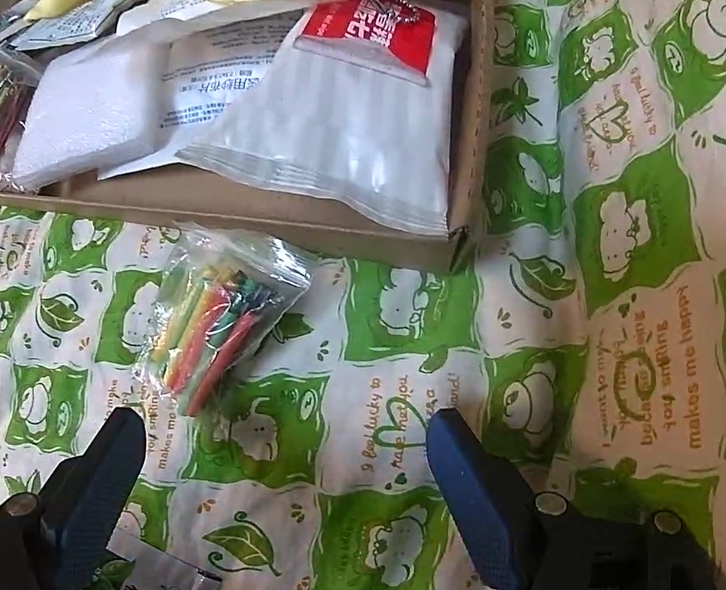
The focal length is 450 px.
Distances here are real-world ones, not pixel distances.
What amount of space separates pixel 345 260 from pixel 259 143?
0.051 meters

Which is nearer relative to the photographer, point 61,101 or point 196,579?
point 196,579

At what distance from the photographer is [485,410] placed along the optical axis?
0.127 meters

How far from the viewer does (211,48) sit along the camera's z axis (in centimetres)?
15.7

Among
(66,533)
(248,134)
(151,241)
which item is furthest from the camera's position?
(151,241)

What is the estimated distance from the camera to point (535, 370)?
126 millimetres

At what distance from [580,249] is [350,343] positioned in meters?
0.078

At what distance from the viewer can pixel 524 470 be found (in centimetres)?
11.7

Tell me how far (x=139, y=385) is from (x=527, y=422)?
0.419ft

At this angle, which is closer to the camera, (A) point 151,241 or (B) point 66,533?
(B) point 66,533

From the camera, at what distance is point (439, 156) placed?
0.383 feet

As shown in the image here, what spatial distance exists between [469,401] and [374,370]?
0.101ft

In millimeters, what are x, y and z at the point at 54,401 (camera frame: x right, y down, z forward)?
(-118, 43, 140)

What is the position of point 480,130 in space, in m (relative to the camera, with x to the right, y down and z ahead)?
(0.032, -0.042, 0.109)

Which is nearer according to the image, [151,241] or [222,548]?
[222,548]

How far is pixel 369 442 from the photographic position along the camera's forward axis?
0.129 metres

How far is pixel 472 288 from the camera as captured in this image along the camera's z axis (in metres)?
0.140

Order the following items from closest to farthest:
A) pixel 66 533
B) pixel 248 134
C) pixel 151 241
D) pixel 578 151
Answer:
pixel 66 533 → pixel 248 134 → pixel 578 151 → pixel 151 241

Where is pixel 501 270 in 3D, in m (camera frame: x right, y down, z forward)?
(0.045, -0.008, 0.140)

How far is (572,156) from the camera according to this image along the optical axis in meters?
0.137

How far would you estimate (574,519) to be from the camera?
0.232ft

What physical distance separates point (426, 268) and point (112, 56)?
158 millimetres

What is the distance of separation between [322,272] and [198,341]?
47 millimetres
